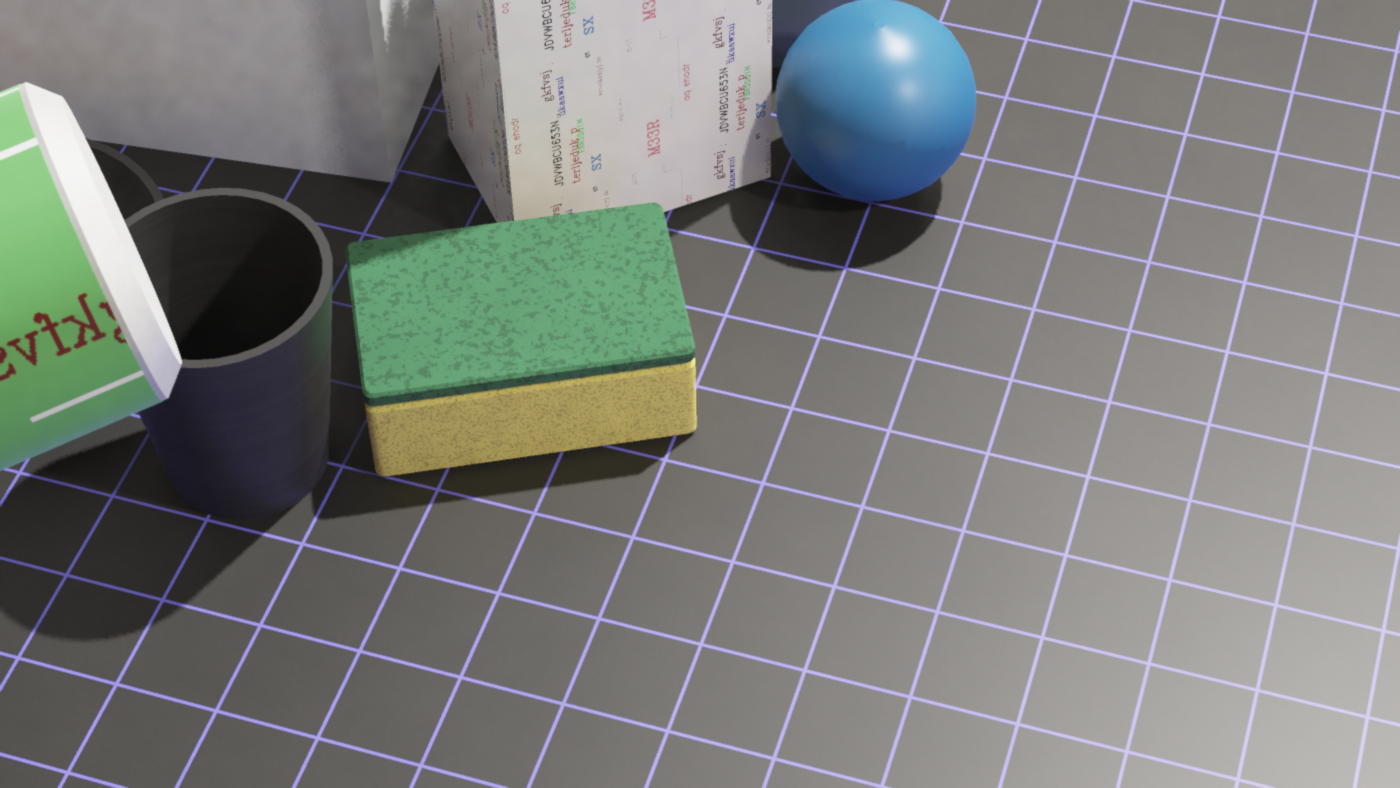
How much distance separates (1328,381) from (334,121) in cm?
34.1

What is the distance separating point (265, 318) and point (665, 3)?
0.160 m

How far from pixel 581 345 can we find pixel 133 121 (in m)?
0.209

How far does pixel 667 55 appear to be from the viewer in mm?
863

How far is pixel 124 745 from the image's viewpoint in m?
0.779

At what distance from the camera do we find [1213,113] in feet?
3.101

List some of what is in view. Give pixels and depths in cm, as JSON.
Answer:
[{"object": "cup", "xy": [233, 304], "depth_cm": 83.5}]

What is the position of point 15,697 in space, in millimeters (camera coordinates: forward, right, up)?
(790, -201, -89)

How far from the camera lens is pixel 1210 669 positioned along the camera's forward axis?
0.791 m

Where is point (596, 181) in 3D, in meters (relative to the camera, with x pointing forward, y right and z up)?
(0.891, -0.034, 0.070)

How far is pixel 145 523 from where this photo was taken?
2.729 ft

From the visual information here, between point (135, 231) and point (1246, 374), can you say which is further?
point (1246, 374)

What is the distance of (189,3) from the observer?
2.897ft

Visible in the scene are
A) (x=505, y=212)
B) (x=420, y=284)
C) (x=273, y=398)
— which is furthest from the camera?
(x=505, y=212)

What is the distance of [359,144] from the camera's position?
917 millimetres

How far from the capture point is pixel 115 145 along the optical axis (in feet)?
3.089

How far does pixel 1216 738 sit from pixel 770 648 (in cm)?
13.2

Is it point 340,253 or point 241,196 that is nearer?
point 241,196
